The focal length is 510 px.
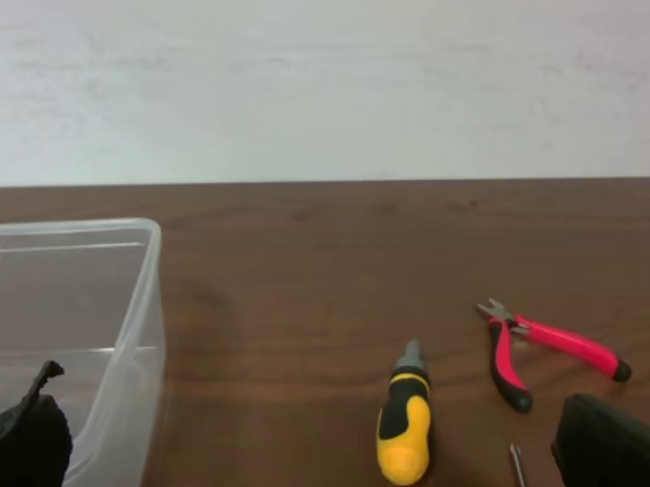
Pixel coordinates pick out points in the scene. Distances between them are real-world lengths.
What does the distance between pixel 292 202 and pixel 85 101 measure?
251 millimetres

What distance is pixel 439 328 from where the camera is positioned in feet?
1.258

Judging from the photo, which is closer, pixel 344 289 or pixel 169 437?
pixel 169 437

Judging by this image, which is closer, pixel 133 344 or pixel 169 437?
pixel 133 344

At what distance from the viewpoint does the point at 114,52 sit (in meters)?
0.525

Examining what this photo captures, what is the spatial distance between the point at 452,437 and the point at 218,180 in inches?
16.30

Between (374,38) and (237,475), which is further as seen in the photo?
(374,38)

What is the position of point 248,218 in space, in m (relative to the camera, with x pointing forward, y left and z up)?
(0.536, 0.081, 0.026)

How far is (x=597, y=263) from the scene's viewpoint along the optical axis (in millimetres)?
462

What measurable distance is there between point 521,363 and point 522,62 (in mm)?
351

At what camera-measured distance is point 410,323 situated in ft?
1.269

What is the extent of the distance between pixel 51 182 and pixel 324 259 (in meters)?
0.361

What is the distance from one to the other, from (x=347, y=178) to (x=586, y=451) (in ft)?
1.775

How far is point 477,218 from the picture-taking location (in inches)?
21.16

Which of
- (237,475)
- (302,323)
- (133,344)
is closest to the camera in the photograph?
(133,344)

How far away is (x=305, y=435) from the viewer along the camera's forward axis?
297mm

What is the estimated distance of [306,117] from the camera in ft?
1.881

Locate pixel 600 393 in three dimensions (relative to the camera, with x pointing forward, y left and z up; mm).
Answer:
(328, -175, -95)

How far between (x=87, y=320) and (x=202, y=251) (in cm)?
16.0

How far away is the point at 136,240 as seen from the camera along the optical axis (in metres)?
0.302

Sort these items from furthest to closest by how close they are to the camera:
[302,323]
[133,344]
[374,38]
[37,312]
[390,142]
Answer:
[390,142] → [374,38] → [302,323] → [37,312] → [133,344]

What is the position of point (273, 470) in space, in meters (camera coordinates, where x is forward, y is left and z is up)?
(0.277, 0.028, -0.124)

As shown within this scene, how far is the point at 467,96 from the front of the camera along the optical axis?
0.571m
